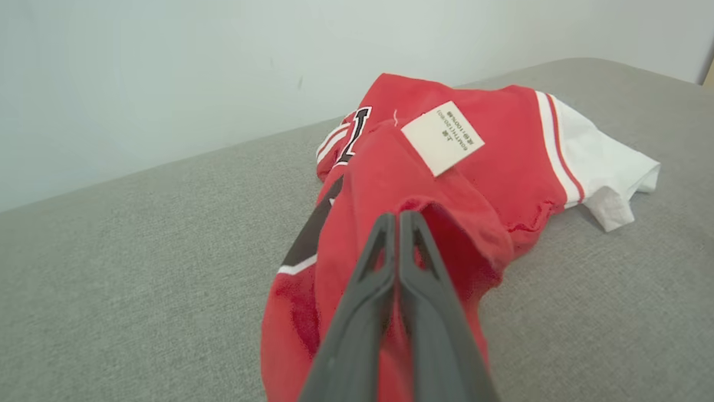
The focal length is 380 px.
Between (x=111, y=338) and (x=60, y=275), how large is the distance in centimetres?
8.3

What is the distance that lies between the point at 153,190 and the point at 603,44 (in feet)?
3.134

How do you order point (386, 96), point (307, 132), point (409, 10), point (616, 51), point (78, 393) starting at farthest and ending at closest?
point (616, 51) → point (409, 10) → point (307, 132) → point (386, 96) → point (78, 393)

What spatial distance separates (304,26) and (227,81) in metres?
0.134

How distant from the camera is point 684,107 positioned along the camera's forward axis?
378 millimetres

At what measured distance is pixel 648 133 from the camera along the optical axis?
332 mm

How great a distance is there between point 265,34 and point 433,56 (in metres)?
0.289

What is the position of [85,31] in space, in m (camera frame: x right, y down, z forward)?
(-0.311, -0.196, 0.454)

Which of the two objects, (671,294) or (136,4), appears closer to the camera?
(671,294)

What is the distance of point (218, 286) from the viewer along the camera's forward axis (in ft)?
0.757

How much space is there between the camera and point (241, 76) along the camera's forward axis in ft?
1.791

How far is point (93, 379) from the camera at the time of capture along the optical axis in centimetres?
19.0

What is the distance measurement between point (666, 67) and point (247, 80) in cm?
110.7

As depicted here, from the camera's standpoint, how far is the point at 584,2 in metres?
0.728

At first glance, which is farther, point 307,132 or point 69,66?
point 69,66

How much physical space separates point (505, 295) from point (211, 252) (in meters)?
0.191

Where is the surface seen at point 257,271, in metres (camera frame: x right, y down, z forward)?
(-0.061, 0.044, 0.237)

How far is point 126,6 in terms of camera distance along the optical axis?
18.07 inches

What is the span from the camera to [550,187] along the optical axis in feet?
0.768

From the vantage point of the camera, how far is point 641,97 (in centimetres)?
40.6

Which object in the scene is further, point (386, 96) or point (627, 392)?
point (386, 96)

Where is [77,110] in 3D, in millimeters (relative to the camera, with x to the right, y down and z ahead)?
(-342, -111, 487)

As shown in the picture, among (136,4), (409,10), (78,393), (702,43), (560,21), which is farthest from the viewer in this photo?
(702,43)
